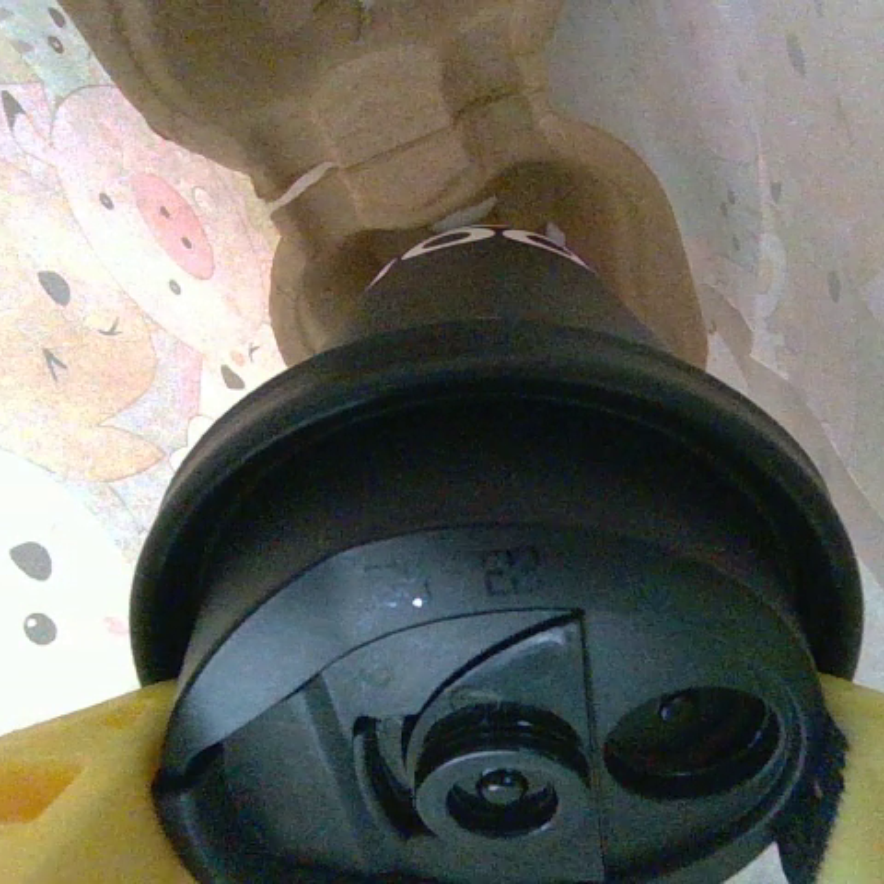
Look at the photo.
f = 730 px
Q1. What's the left-right, up-down, front-back correction to get the jaws on the cardboard carrier at pixel column 363, row 111? Reply in plain English.
A1. That's 2.7 centimeters to the left, 6.8 centimeters up and 9.9 centimeters forward.

Q2. by how far is the takeout coffee at pixel column 490, row 610 above or below the gripper axis in the wrist cam image
Reply in plain English.
A2. Should be 3.2 centimeters up.

Q3. How far does the camera sit from the takeout coffee at pixel column 490, row 610? Reply in plain English.
A3. 6.2 centimeters or so.

